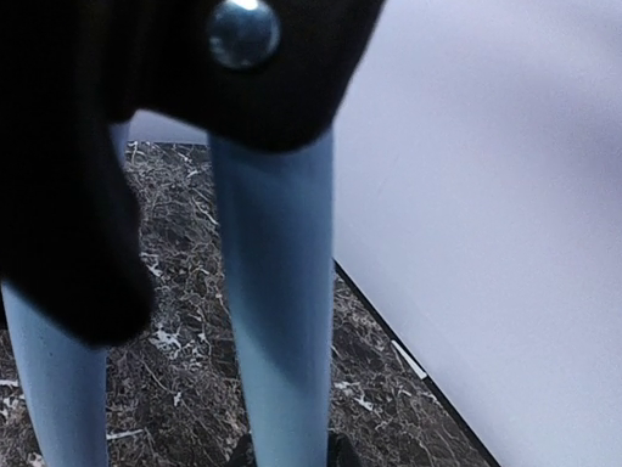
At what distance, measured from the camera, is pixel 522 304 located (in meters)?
0.369

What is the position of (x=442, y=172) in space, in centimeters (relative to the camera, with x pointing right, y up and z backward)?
(14.5, 6.8, -44.4)

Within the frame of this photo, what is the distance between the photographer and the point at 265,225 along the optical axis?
44 mm

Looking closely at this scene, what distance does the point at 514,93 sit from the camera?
1.207 ft

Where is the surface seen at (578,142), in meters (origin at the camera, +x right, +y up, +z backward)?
(0.243, 0.082, -0.320)

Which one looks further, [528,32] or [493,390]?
[493,390]

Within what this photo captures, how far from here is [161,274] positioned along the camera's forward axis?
411mm

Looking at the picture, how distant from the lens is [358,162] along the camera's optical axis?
0.546m

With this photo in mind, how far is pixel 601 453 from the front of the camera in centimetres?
28.8

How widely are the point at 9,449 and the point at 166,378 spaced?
14.2 centimetres

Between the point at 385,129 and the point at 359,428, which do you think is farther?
the point at 385,129

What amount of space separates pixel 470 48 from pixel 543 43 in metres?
0.087

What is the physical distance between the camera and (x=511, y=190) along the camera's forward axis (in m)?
0.378

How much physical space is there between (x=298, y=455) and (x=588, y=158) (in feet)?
1.209

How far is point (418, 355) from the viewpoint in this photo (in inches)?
18.59

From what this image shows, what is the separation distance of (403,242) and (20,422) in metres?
0.431

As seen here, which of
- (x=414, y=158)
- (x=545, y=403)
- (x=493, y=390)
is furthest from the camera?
(x=414, y=158)

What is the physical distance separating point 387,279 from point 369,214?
0.086 meters

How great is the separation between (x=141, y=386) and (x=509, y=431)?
1.187 feet

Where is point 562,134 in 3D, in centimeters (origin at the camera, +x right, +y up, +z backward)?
(23.4, 9.2, -33.2)

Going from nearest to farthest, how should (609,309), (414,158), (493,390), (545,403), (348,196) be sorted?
1. (609,309)
2. (545,403)
3. (493,390)
4. (414,158)
5. (348,196)

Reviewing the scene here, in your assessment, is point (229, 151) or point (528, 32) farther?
point (528, 32)

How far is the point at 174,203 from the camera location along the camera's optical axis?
524 mm
